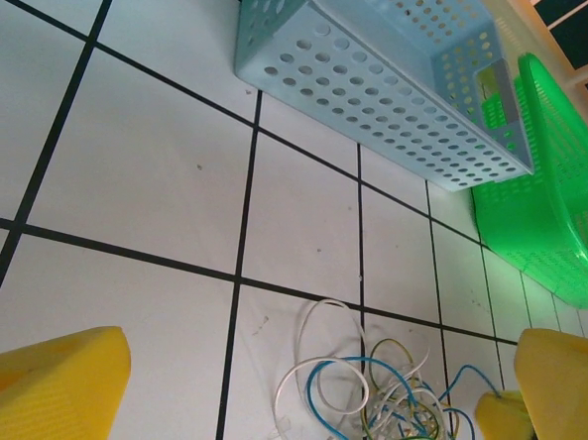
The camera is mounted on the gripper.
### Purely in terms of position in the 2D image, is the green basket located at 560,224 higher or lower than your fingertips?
The green basket located at 560,224 is higher in the 2D image.

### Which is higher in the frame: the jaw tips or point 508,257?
In the frame, point 508,257 appears higher than the jaw tips.

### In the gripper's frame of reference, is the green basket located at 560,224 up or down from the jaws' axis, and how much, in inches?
The TCP, moving up or down in the gripper's own frame to center on the green basket located at 560,224, needs to go 3.8 inches down.

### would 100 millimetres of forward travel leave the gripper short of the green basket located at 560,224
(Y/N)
Y

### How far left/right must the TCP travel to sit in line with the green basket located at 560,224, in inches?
The TCP must translate sideways to align with the green basket located at 560,224, by 8.4 inches right.

